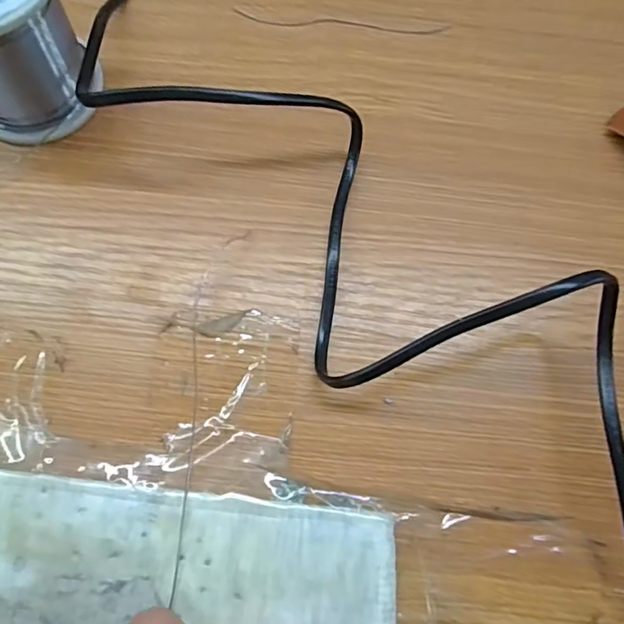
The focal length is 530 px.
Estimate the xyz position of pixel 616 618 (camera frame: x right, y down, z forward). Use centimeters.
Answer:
(11.1, 11.2, 19.9)

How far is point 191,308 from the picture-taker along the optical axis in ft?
0.72

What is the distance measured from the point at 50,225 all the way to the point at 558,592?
0.819 ft

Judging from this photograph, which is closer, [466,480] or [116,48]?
[466,480]

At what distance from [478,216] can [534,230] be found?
25mm

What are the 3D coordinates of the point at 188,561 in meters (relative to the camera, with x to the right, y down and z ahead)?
(-0.044, 0.089, 0.186)

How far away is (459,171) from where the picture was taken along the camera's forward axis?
255 millimetres

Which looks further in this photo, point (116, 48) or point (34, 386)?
point (116, 48)

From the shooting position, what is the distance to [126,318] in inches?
8.60

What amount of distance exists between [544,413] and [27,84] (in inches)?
10.07

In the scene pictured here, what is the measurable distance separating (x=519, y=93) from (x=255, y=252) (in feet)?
0.51

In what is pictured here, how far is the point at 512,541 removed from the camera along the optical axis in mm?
204

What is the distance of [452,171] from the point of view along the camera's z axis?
0.26m

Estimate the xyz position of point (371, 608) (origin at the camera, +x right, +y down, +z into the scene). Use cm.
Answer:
(2.0, 10.5, 18.8)

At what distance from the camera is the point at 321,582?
188 mm

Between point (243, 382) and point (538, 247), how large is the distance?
0.471 feet

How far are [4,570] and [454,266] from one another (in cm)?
21.1

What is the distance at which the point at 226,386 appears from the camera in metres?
0.21

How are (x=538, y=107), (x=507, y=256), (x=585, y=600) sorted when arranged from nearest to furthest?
(x=585, y=600) < (x=507, y=256) < (x=538, y=107)

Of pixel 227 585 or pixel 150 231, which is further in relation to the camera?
pixel 150 231

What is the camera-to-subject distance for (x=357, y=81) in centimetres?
26.3

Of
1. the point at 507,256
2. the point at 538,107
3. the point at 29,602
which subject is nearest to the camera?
the point at 29,602

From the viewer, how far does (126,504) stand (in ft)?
0.62
